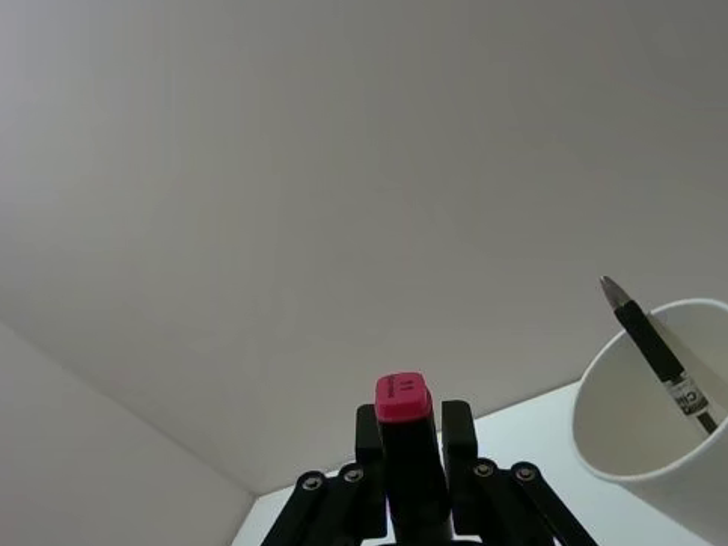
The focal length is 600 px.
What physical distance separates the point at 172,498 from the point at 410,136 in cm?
69.3

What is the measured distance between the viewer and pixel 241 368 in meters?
0.684

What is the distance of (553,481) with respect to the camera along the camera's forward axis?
0.430 meters

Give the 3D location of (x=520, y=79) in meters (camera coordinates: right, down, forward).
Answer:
(0.088, -0.109, 0.325)

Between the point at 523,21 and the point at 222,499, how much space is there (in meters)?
0.809

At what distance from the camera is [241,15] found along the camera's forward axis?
364 mm

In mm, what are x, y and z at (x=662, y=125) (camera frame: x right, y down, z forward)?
(164, -81, 312)

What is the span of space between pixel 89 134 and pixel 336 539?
463 millimetres

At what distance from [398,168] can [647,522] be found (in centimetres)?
26.8

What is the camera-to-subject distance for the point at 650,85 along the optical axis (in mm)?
299

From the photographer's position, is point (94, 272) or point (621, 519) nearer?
point (621, 519)

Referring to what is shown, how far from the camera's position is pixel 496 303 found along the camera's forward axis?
46.0cm

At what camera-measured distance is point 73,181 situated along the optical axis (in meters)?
0.551

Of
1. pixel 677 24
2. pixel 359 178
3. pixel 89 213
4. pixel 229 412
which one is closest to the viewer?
pixel 677 24

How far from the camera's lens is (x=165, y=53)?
408mm

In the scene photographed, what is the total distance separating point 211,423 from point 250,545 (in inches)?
6.76

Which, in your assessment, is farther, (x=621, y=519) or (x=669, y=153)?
(x=621, y=519)

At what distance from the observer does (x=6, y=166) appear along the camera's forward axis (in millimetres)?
573

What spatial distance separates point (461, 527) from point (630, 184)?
0.872ft

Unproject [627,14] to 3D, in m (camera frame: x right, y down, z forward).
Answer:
(0.130, -0.128, 0.280)

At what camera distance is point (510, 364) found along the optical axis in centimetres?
50.5

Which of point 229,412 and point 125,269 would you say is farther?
point 229,412

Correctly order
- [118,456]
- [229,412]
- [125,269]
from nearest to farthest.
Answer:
1. [125,269]
2. [229,412]
3. [118,456]
